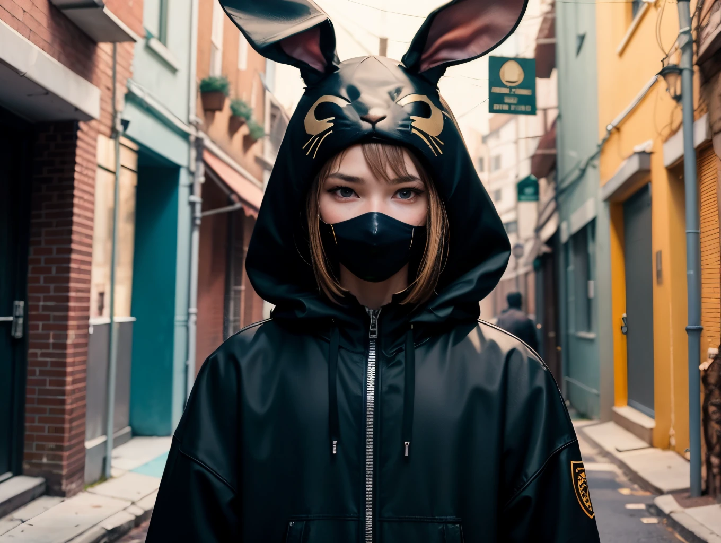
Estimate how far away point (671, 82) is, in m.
5.160
